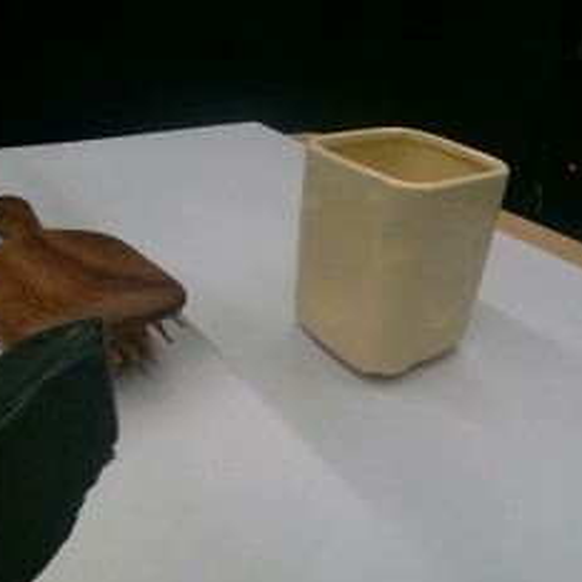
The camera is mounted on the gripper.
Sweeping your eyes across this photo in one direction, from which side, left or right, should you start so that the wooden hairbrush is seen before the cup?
left
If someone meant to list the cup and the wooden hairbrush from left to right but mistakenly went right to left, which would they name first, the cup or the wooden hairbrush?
the cup
